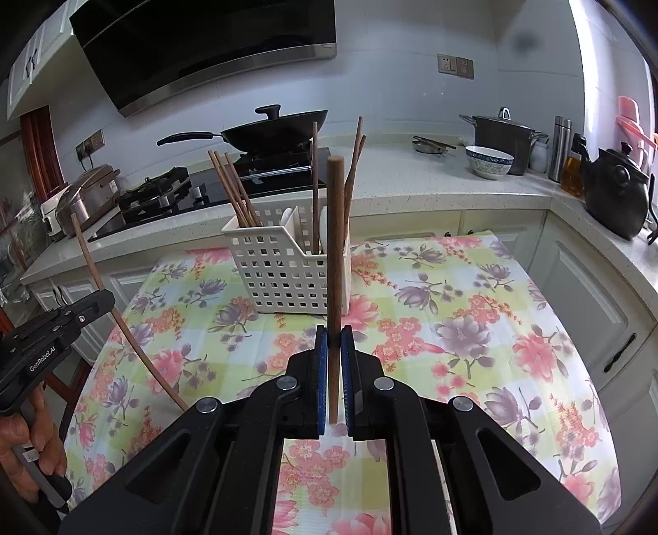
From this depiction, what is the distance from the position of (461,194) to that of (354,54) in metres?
0.73

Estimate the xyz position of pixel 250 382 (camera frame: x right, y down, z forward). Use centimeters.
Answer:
(-9.9, 13.6, 28.2)

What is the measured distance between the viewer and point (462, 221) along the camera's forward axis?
1.707 ft

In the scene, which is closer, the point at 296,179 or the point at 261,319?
the point at 261,319

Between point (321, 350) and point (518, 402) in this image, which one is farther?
point (518, 402)

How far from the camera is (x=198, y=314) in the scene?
386mm

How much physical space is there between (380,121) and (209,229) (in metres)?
0.79

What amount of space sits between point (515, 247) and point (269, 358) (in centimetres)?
67.9

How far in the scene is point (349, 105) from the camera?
83.4 cm

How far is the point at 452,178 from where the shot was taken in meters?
0.53

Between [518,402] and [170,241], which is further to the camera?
[170,241]

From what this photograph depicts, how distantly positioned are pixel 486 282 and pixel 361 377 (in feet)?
1.26

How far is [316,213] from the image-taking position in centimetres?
31.5

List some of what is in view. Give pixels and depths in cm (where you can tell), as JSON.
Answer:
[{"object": "black pot", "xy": [499, 138], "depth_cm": 51.5}, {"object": "patterned bowl", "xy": [489, 161], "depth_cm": 47.1}, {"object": "black kettle", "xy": [615, 194]}]

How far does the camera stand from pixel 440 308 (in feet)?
1.14

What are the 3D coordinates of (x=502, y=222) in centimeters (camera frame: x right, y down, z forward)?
(42.6, -12.2, 51.8)

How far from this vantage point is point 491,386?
23.6cm

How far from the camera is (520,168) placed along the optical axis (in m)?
0.55
